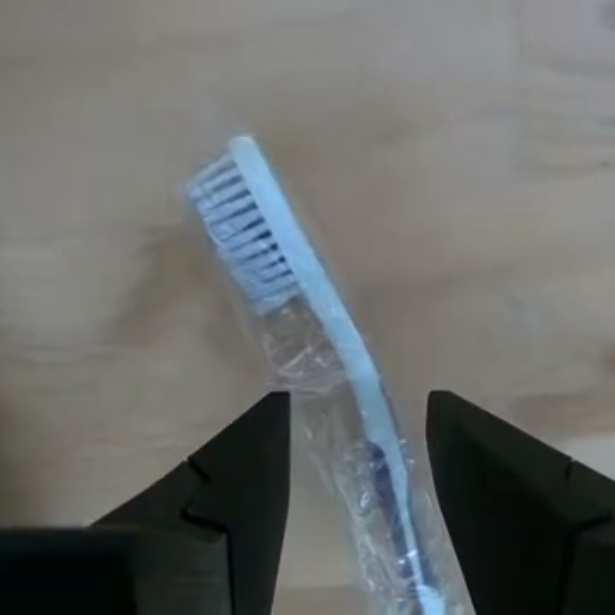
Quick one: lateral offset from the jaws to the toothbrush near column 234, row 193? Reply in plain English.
About 2.5 cm to the left, I think.
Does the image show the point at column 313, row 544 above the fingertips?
No.
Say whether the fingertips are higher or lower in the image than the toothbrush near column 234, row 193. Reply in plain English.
The fingertips are lower in the image.
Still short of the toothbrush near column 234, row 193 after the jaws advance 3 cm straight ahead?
No.
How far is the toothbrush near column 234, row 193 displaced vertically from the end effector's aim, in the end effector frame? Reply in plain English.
3.9 cm up in the wrist view.
